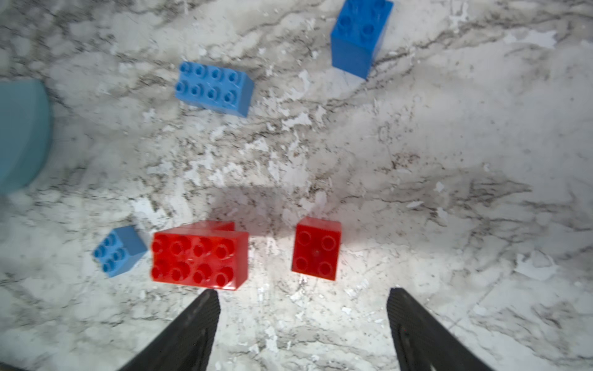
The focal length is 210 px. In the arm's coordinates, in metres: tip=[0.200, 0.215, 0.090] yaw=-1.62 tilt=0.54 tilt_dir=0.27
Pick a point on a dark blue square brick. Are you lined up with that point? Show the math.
Dark blue square brick: pixel (361, 35)
Spot straight below the gripper: (312, 268)
Offset right in the picture ≈ 0.031 m
Offset up in the picture ≈ 0.145 m
Picture right, in the arm's axes = (cos(yaw), sin(yaw)) = (cos(-1.62), sin(-1.62)) = (-0.049, -0.999)
Picture up, in the arm's axes = (-sin(yaw), cos(yaw)) = (0.999, -0.049)
Move = offset right × picture right + offset up × picture up = 0.031 × (-0.049, -0.999) + 0.145 × (0.999, -0.049) = (0.143, -0.038) m
New position = tip + move = (0.200, 0.215) + (0.143, -0.038) = (0.343, 0.177) m
Distance to move = √(0.143² + (-0.038)²) = 0.148 m
Lined up (within 0.02 m)? 0.148 ≥ 0.02, so no
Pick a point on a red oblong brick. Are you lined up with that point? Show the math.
Red oblong brick: pixel (198, 258)
Spot straight below the gripper: (312, 268)
Offset right in the picture ≈ -0.072 m
Offset up in the picture ≈ 0.006 m
Picture right, in the arm's axes = (cos(yaw), sin(yaw)) = (cos(-1.62), sin(-1.62)) = (-0.049, -0.999)
Picture up, in the arm's axes = (-sin(yaw), cos(yaw)) = (0.999, -0.049)
Move = offset right × picture right + offset up × picture up = -0.072 × (-0.049, -0.999) + 0.006 × (0.999, -0.049) = (0.010, 0.072) m
New position = tip + move = (0.200, 0.215) + (0.010, 0.072) = (0.210, 0.287) m
Distance to move = √(0.010² + 0.072²) = 0.073 m
Lined up (within 0.02 m)? 0.073 ≥ 0.02, so no
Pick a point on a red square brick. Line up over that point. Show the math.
Red square brick: pixel (316, 247)
Spot straight below the gripper: (312, 268)
Offset right in the picture ≈ 0.002 m
Offset up in the picture ≈ 0.013 m
Picture right, in the arm's axes = (cos(yaw), sin(yaw)) = (cos(-1.62), sin(-1.62)) = (-0.049, -0.999)
Picture up, in the arm's axes = (-sin(yaw), cos(yaw)) = (0.999, -0.049)
Move = offset right × picture right + offset up × picture up = 0.002 × (-0.049, -0.999) + 0.013 × (0.999, -0.049) = (0.013, -0.003) m
New position = tip + move = (0.200, 0.215) + (0.013, -0.003) = (0.213, 0.212) m
Distance to move = √(0.013² + (-0.003)²) = 0.013 m
Already lined up (within 0.02 m)? 0.013 < 0.02, so yes
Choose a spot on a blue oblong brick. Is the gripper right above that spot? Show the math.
Blue oblong brick: pixel (213, 88)
Spot straight below the gripper: (312, 268)
Offset right in the picture ≈ -0.086 m
Offset up in the picture ≈ 0.129 m
Picture right, in the arm's axes = (cos(yaw), sin(yaw)) = (cos(-1.62), sin(-1.62)) = (-0.049, -0.999)
Picture up, in the arm's axes = (-sin(yaw), cos(yaw)) = (0.999, -0.049)
Move = offset right × picture right + offset up × picture up = -0.086 × (-0.049, -0.999) + 0.129 × (0.999, -0.049) = (0.133, 0.080) m
New position = tip + move = (0.200, 0.215) + (0.133, 0.080) = (0.333, 0.295) m
Distance to move = √(0.133² + 0.080²) = 0.155 m
Lined up (within 0.02 m)? 0.155 ≥ 0.02, so no
